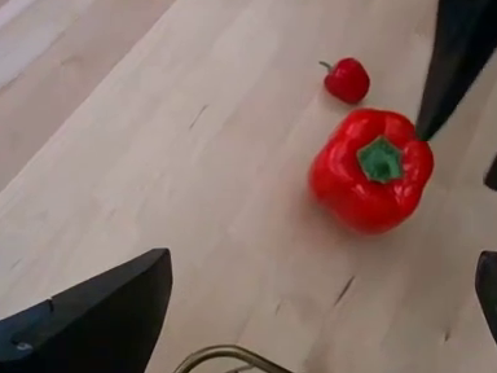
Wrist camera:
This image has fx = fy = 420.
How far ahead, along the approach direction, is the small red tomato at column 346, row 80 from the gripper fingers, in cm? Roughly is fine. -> 25 centimetres
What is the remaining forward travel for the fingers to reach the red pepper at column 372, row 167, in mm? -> 154 millimetres
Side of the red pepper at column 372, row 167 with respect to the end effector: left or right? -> right
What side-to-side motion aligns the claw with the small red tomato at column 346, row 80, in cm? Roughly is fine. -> right: 4 centimetres
